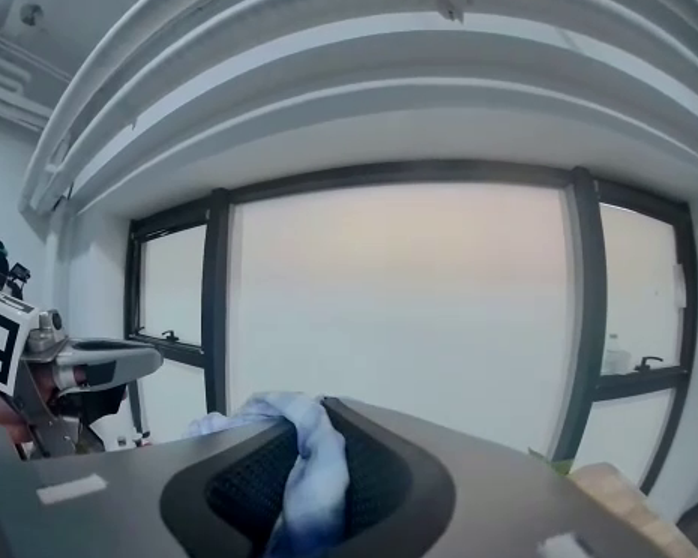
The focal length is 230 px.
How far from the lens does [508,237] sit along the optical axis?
83.7cm

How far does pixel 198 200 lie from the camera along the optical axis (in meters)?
1.091

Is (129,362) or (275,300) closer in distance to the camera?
(129,362)

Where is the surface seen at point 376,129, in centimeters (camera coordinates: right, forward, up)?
(9.7, 69.4, 49.1)

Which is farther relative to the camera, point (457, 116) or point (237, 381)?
point (237, 381)

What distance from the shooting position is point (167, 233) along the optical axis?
1163mm

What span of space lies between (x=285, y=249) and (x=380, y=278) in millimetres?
449

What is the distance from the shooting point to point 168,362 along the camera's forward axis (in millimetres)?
1104

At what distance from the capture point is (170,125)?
2.487 feet

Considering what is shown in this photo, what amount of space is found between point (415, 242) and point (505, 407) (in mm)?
771

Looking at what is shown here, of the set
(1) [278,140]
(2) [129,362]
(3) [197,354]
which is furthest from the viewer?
(3) [197,354]

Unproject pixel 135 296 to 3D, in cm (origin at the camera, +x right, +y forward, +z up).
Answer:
(-148.9, 119.8, -8.4)

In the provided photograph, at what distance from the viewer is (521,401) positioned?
751 mm

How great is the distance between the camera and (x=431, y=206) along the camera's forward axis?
913 mm

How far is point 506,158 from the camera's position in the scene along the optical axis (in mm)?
778

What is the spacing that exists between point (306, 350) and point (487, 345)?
2.446 feet

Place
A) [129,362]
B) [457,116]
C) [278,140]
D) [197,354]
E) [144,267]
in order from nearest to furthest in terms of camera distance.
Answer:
[129,362]
[457,116]
[278,140]
[197,354]
[144,267]

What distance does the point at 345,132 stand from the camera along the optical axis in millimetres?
708

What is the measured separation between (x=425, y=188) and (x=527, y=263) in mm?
509

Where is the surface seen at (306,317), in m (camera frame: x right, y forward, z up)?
(-0.183, 0.971, -0.167)

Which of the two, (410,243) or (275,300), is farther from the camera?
(275,300)

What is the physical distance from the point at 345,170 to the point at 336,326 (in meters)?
0.659

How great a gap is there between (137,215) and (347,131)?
1503 mm
